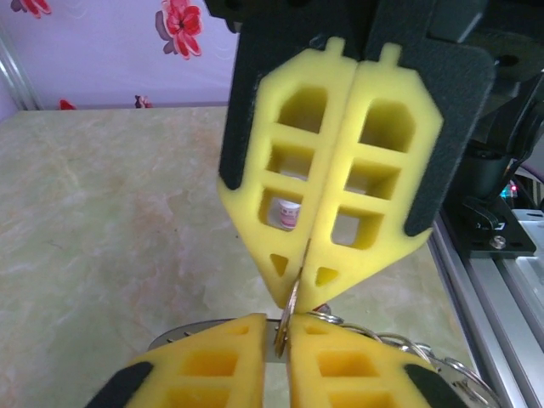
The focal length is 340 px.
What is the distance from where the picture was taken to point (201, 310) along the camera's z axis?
0.961 feet

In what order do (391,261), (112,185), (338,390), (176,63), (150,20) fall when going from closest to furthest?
(338,390) → (391,261) → (112,185) → (150,20) → (176,63)

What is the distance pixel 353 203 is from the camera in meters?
0.075

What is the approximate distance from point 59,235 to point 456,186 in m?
0.443

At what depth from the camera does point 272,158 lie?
8.0 cm

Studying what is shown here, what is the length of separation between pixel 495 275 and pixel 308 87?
320 millimetres

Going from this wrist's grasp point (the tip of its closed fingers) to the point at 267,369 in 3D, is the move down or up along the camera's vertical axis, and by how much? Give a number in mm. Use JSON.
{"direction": "down", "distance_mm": 95}

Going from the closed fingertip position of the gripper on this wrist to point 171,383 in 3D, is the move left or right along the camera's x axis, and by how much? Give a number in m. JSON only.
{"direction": "left", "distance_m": 0.019}

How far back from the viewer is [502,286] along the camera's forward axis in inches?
11.69

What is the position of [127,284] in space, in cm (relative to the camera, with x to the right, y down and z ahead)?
(-13.8, 7.7, 31.9)

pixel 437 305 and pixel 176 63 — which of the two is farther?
pixel 176 63

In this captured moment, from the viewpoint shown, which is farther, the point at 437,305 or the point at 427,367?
the point at 437,305

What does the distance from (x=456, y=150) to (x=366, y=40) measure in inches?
1.14

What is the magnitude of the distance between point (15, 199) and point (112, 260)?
0.206m

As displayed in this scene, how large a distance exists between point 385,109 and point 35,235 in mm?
430

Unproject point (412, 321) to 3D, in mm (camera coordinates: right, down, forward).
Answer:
(116, 97, 273)

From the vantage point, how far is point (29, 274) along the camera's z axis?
0.334 meters

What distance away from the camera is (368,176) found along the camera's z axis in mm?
80

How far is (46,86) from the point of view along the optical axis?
0.691m

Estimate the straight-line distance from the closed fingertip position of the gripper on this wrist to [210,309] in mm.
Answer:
215

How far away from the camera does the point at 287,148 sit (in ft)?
0.252

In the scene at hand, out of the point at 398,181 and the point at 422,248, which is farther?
the point at 422,248

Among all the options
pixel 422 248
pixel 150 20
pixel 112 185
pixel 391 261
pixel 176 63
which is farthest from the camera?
pixel 176 63

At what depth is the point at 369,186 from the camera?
8.5cm

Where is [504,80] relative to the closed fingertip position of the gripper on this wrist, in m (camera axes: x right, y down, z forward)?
(0.069, -0.067, 0.004)

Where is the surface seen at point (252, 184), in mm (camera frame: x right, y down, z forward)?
(-4, -5, 78)

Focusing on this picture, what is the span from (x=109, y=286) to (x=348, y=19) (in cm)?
32.6
